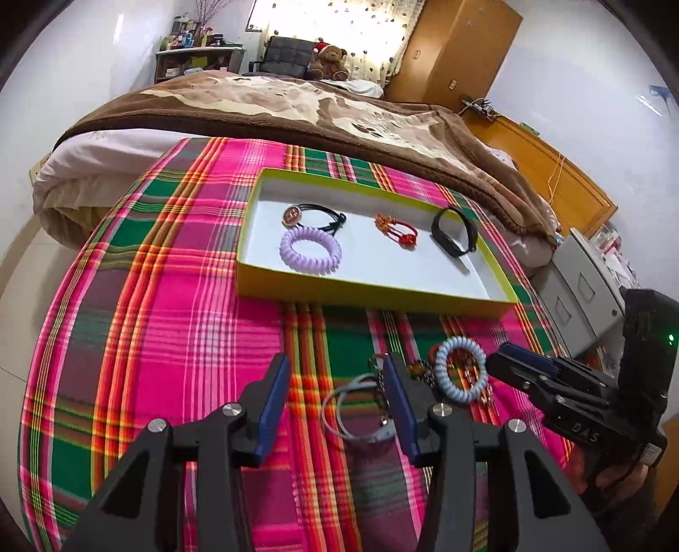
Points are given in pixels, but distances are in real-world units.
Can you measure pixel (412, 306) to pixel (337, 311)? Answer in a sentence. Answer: It comes to 0.064 m.
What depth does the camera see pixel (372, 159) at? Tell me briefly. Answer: Roughly 0.525 m.
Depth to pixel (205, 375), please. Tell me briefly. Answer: Depth: 0.139 m.
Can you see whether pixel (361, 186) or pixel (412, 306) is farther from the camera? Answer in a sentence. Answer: I'd go with pixel (361, 186).
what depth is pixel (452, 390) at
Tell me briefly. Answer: About 0.176 m.
